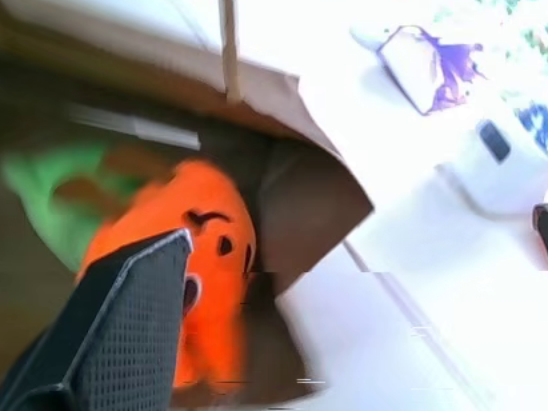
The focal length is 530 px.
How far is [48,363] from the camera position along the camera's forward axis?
6.5 centimetres

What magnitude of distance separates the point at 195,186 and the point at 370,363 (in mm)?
159

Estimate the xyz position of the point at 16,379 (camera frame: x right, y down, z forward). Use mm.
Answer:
(-30, 20, 65)

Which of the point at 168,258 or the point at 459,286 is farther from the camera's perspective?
the point at 459,286

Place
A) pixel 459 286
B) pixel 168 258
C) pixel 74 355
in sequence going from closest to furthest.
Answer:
pixel 74 355 < pixel 168 258 < pixel 459 286

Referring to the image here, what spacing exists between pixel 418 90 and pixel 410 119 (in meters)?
0.04

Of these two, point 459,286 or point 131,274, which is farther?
point 459,286

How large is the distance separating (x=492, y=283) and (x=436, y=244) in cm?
5.4

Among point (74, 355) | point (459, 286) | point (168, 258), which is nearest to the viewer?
point (74, 355)

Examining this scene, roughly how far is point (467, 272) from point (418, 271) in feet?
0.17

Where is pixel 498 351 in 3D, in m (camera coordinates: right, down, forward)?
(0.159, 0.104, 0.362)

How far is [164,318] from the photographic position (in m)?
0.09

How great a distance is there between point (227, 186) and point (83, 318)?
174 millimetres

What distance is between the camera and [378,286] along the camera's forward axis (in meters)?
0.36

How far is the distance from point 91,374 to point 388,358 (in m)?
0.28

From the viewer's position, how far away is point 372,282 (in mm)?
358

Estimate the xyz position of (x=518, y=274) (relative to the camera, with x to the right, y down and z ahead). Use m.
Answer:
(0.207, 0.058, 0.432)

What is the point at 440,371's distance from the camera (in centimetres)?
33.1

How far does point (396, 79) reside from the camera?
55.2 cm

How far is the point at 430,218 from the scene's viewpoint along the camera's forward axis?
0.44 metres

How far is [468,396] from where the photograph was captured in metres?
0.33

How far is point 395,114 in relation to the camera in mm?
511
